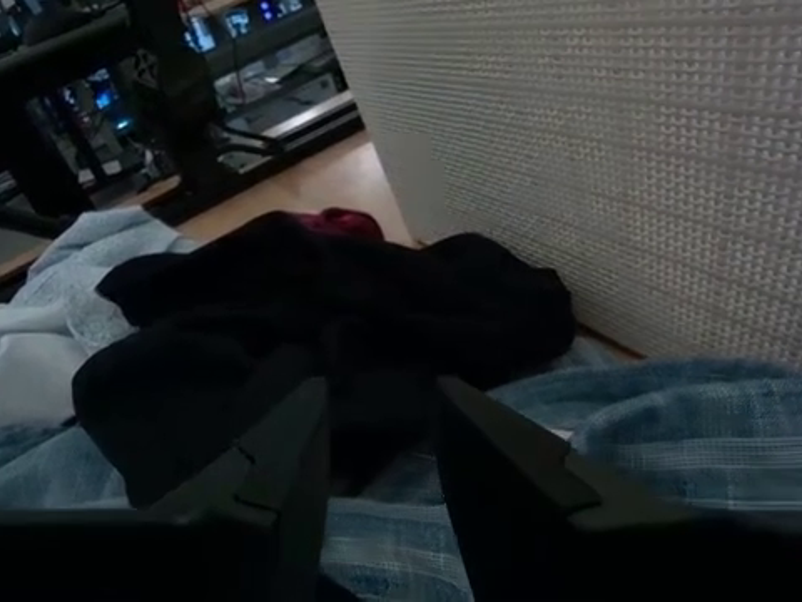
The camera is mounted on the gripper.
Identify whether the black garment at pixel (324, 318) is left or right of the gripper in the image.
left
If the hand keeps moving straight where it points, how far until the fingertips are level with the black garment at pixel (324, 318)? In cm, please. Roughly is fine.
10
